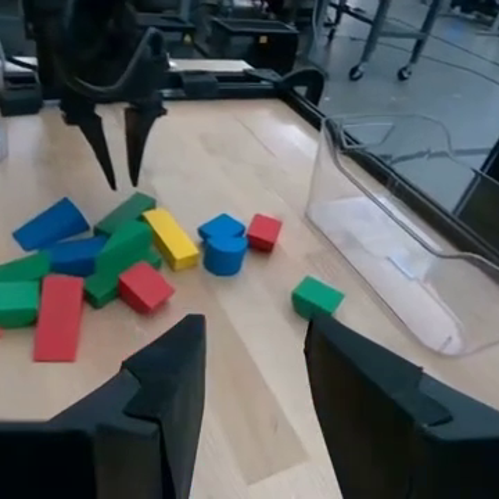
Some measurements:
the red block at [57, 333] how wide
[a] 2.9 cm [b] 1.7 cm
a
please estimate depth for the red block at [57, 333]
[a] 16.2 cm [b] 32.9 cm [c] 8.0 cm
b
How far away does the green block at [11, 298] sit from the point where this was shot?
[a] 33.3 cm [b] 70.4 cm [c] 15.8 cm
a
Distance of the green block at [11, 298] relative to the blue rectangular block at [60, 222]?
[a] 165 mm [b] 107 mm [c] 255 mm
b
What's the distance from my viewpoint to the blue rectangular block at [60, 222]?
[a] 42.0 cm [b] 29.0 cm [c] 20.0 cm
a
